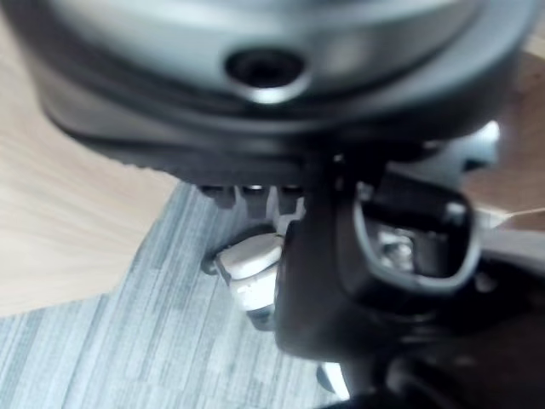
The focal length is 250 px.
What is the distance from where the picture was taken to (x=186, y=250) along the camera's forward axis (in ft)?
1.923

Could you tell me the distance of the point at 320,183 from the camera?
62 mm

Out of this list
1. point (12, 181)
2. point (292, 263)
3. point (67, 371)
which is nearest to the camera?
point (292, 263)

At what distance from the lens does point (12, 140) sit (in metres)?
0.203

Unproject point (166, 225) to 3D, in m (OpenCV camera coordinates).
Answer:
(-0.277, 0.009, 0.589)

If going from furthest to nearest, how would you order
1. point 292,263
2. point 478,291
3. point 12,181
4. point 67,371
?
point 67,371
point 12,181
point 292,263
point 478,291

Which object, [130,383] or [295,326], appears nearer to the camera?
[295,326]

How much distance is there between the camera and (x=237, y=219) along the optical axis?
2.012 feet

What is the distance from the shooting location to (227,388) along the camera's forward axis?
21.75 inches

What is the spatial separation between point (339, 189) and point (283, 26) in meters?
0.031

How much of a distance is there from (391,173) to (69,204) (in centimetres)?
37.3

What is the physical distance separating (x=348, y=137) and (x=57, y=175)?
1.090 ft

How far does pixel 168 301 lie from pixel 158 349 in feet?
0.329

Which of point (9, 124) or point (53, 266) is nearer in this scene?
point (9, 124)

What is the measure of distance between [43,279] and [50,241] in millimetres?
57

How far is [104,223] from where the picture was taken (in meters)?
0.384

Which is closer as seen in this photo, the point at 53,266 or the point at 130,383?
the point at 53,266

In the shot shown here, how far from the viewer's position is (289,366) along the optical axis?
577mm

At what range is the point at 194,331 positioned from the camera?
56.1cm

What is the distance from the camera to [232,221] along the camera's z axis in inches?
24.05

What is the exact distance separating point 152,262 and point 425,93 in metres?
0.629

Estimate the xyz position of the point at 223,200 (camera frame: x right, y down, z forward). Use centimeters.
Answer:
(-3.0, -1.0, 12.4)

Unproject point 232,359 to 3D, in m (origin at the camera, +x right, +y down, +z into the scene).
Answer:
(-0.118, 0.303, 0.562)
